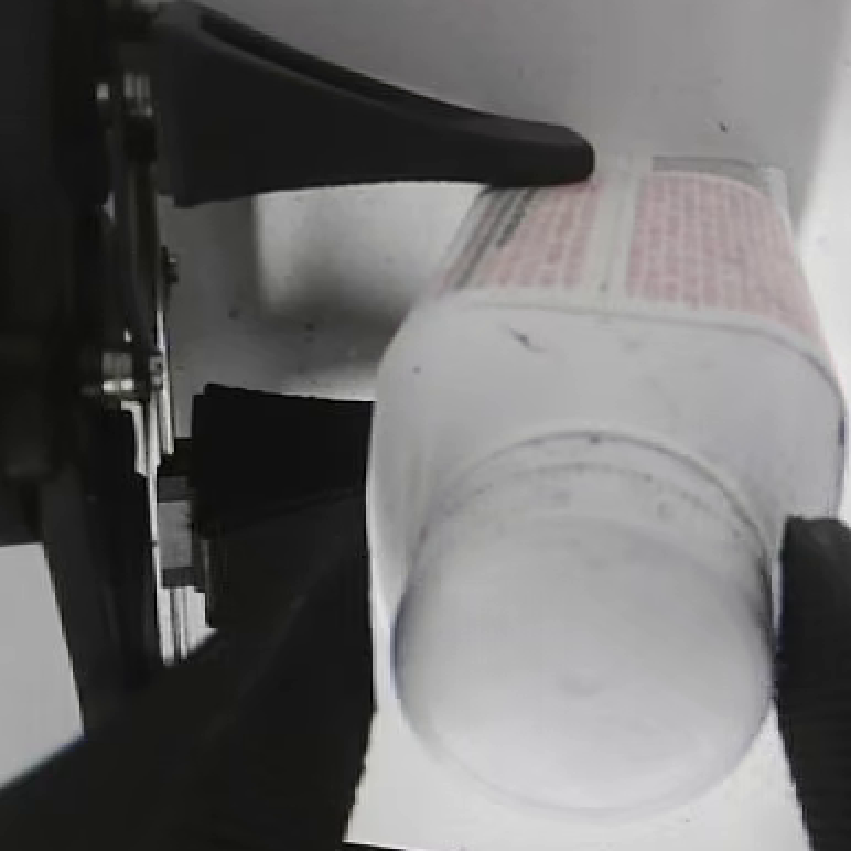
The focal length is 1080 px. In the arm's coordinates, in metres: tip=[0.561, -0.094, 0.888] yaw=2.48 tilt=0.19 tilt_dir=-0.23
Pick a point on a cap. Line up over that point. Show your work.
Cap: at (583, 660)
Spot straight below the gripper: (577, 603)
Offset right in the image ≈ 0.004 m
Offset up in the image ≈ 0.007 m (as if seen from straight overhead; perspective puts the point's pixel below the landing spot)
Image right, in the arm's axes = (cos(yaw), sin(yaw)) = (cos(2.48), sin(2.48)) = (-0.789, 0.614)
Image up, in the arm's axes = (-sin(yaw), cos(yaw)) = (-0.614, -0.789)
Move = offset right · image right + offset up · image up = 0.004 · (-0.789, 0.614) + 0.007 · (-0.614, -0.789) = (-0.007, -0.003) m
Goal = tip + move = (0.561, -0.094) + (-0.007, -0.003) = (0.554, -0.097) m
Distance to move = √((-0.007)² + (-0.003)²) = 0.008 m
Already lined up (within 0.02 m)? 0.008 < 0.02, so yes
